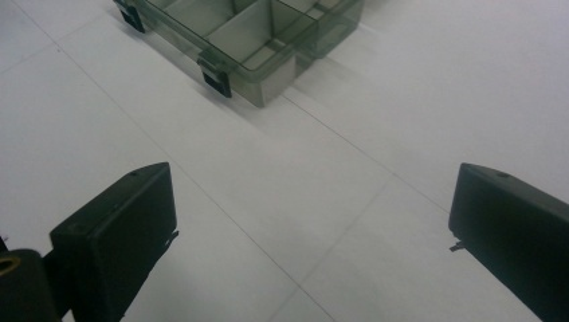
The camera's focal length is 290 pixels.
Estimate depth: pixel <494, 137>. 0.201 m
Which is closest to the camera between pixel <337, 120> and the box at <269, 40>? Pixel <337, 120>
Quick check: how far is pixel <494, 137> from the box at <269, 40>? 0.187 m
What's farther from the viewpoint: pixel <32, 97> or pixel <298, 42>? Pixel <32, 97>
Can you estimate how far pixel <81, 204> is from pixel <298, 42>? 0.181 m
